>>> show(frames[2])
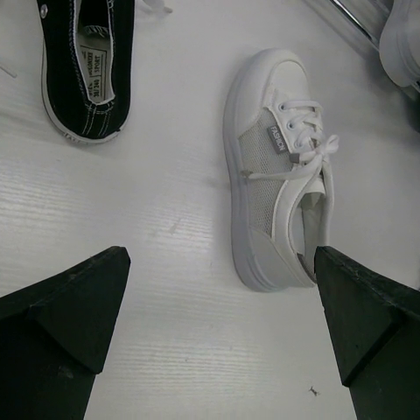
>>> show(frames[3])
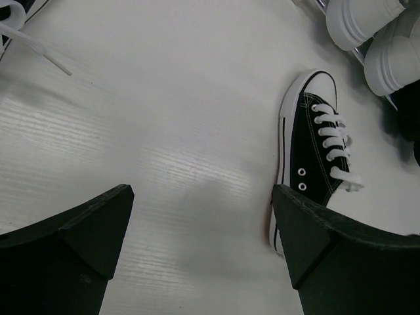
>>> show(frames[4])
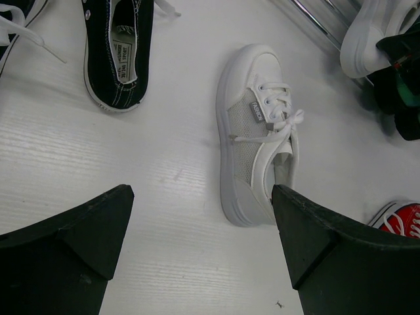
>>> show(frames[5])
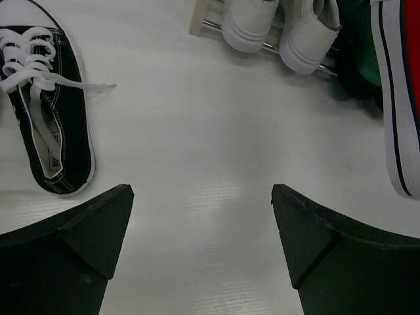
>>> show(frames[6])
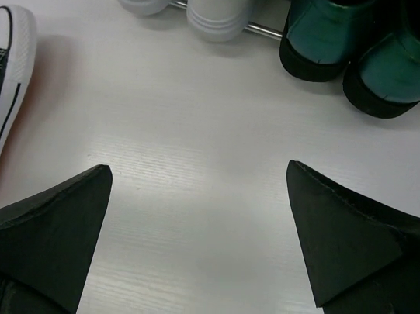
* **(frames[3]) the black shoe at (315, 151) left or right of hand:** Right.
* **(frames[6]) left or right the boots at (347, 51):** Right.
